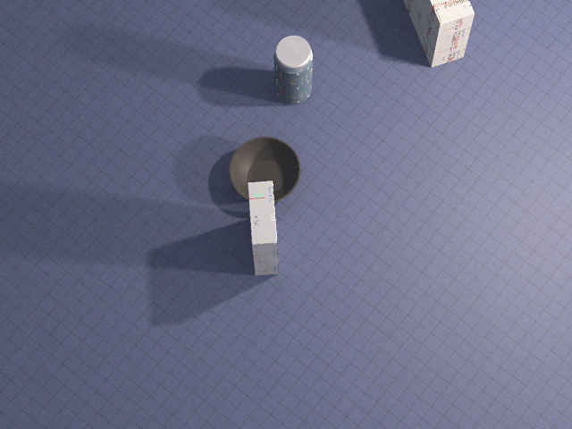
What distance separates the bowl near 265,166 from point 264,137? 0.05 m
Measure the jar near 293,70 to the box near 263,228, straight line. 0.28 m
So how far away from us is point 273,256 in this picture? 2.19 m
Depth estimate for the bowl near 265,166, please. 2.35 m
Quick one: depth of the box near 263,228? 2.14 m
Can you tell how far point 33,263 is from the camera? 2.30 m
